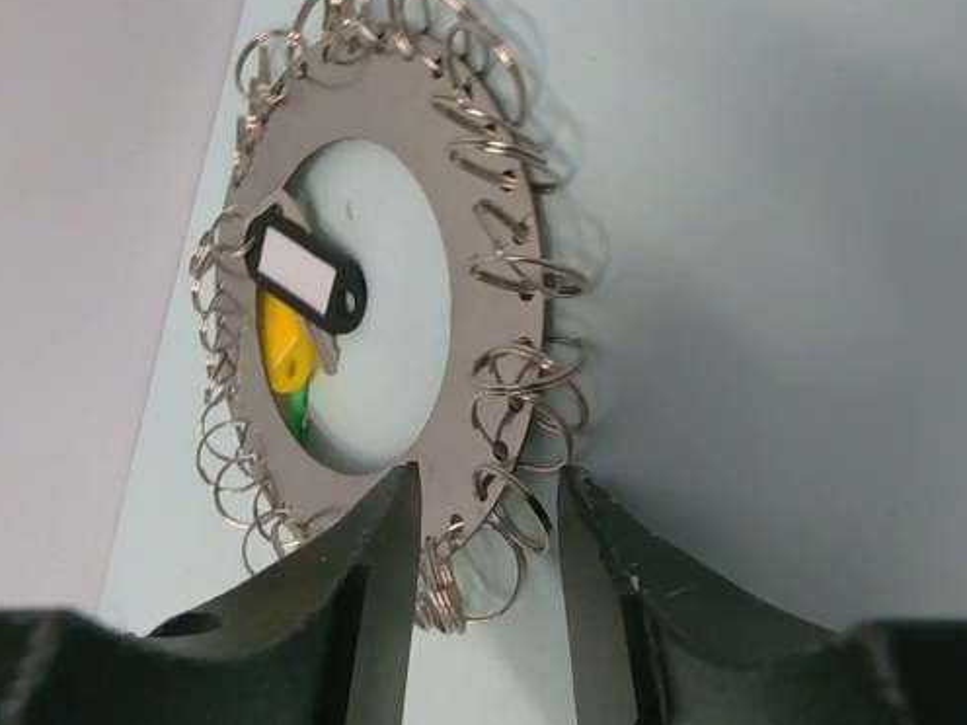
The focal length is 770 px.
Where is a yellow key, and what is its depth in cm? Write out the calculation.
Location: (289, 353)
Edge pixels: (283, 304), (292, 389)
Size in the image = √((292 − 283)² + (389 − 304)²) = 85 px
Physical size ≈ 2.7 cm
Depth = focal length × physical size / size in the image = 770 × 2.7 / 85 = 24.5 cm
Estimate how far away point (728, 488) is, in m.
0.14
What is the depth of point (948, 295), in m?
0.11
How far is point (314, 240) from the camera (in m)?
0.22
